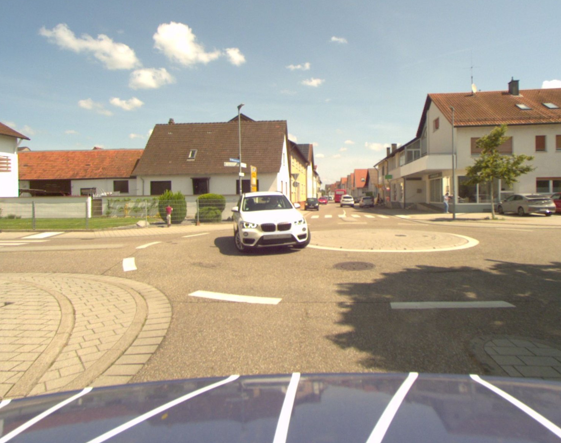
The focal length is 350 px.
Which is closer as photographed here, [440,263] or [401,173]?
[440,263]

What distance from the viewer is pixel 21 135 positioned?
2708 centimetres

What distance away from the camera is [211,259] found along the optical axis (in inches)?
368

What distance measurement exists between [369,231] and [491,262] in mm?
7091

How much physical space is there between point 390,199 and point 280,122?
22723mm

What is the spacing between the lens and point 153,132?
31149 mm

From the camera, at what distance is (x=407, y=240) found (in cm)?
1141

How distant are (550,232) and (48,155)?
40.2m

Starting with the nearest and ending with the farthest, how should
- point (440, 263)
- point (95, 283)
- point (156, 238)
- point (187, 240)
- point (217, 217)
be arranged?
1. point (95, 283)
2. point (440, 263)
3. point (187, 240)
4. point (156, 238)
5. point (217, 217)

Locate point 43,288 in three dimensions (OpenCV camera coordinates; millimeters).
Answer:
(-4521, 1262, 6990)

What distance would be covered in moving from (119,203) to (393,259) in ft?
67.3

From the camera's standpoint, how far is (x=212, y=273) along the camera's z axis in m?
7.71

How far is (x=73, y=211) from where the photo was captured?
24.4 m

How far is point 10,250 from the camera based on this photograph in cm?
1205

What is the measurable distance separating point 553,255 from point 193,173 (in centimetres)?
2384

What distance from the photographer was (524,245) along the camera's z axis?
10.7 metres

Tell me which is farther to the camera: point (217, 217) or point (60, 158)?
point (60, 158)

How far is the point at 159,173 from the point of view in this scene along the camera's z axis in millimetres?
28089

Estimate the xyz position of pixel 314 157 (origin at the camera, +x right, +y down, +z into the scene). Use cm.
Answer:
(688, -1264, 6708)

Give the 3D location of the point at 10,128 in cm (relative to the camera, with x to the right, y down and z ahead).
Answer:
(-2049, -712, 2713)

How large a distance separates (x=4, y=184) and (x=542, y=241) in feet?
107

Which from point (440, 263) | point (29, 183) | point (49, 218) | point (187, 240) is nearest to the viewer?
point (440, 263)

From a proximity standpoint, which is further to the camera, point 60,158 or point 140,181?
point 60,158
